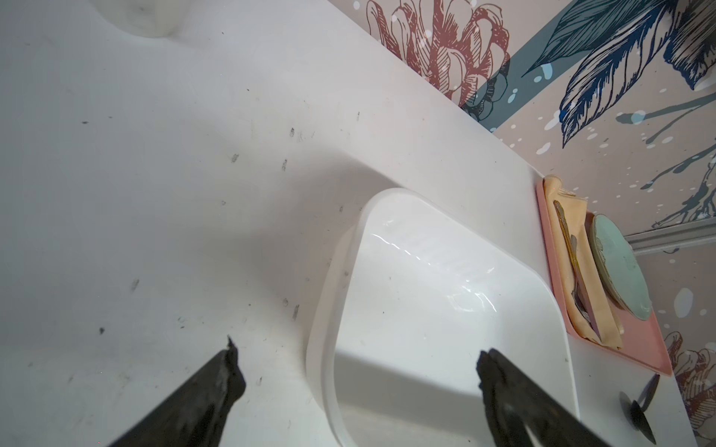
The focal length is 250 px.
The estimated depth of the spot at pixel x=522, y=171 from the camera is 46.8 cm.
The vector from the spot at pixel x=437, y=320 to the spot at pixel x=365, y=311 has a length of 8.2 cm.
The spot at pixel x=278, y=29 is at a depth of 27.3 cm.
